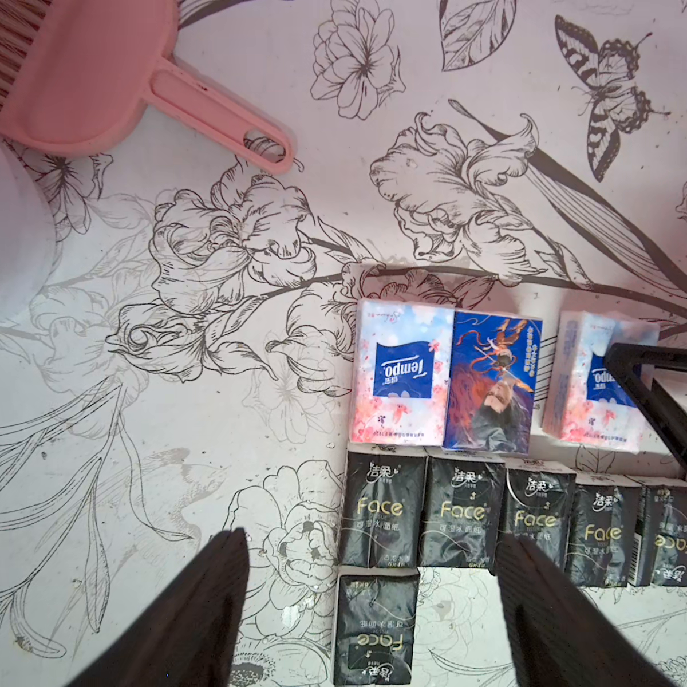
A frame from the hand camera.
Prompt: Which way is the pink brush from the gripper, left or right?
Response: left

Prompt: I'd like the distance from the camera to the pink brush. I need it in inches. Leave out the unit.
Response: 7.7

